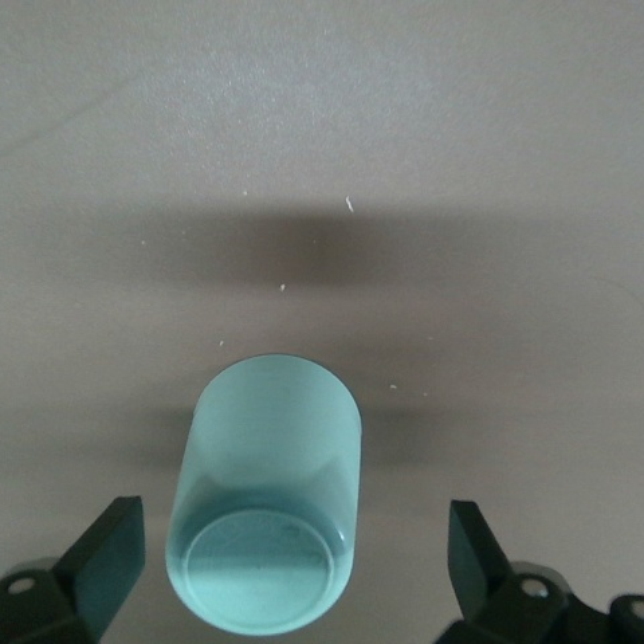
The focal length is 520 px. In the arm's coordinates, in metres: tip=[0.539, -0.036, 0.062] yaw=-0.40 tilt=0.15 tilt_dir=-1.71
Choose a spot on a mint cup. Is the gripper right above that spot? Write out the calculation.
Mint cup: at (266, 498)
Spot straight below the gripper: (301, 513)
Error right in the image ≈ -0.008 m
Error up in the image ≈ 0.015 m
Image right, in the arm's axes = (cos(yaw), sin(yaw)) = (cos(-0.40), sin(-0.40)) = (0.921, -0.389)
Image up, in the arm's axes = (-sin(yaw), cos(yaw)) = (0.389, 0.921)
Move = error right × image right + error up × image up = -0.008 × (0.921, -0.389) + 0.015 × (0.389, 0.921) = (-0.002, 0.017) m
Target = tip + move = (0.539, -0.036) + (-0.002, 0.017) = (0.537, -0.019) m
Distance to move = √((-0.002)² + 0.017²) = 0.017 m
Lined up (within 0.02 m)? 0.017 < 0.02, so yes
